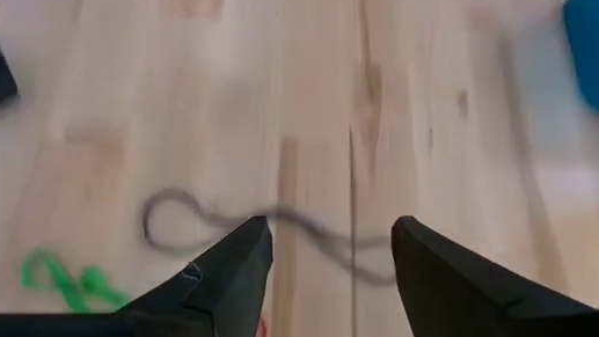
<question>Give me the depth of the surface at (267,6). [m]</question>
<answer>~0.261 m</answer>
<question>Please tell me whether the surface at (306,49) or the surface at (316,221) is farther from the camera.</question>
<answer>the surface at (306,49)</answer>
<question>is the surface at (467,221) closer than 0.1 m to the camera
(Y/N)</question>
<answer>N</answer>
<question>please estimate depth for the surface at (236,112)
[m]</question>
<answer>~0.230 m</answer>
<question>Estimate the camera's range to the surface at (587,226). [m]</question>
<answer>~0.246 m</answer>
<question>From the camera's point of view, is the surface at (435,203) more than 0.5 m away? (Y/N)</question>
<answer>N</answer>
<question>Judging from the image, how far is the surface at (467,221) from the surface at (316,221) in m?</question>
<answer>~0.096 m</answer>
